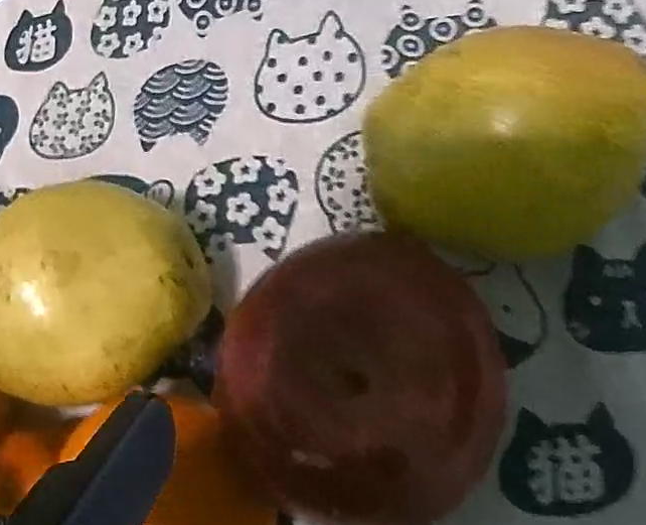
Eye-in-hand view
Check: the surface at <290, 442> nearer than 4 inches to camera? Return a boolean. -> false
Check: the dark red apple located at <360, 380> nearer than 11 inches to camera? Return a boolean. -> true
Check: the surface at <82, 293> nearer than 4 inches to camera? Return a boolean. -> false
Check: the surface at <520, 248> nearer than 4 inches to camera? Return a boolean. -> false
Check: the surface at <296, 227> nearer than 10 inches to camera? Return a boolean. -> true
